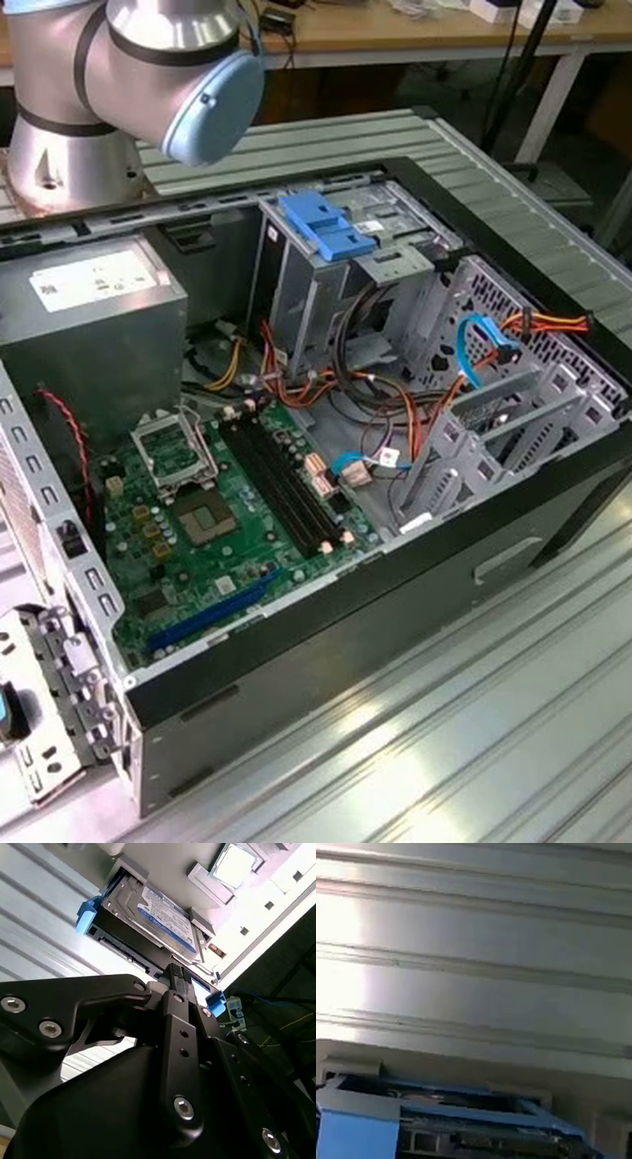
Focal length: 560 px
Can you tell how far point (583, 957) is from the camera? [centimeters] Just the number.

35.6

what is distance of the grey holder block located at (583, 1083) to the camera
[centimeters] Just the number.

35.1

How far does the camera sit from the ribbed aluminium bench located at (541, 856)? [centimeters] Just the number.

35.4

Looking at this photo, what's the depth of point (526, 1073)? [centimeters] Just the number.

34.7

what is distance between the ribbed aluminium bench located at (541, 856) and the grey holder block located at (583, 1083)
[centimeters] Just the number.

14.2

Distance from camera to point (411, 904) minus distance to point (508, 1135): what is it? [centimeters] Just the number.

14.5

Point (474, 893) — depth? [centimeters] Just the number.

34.8

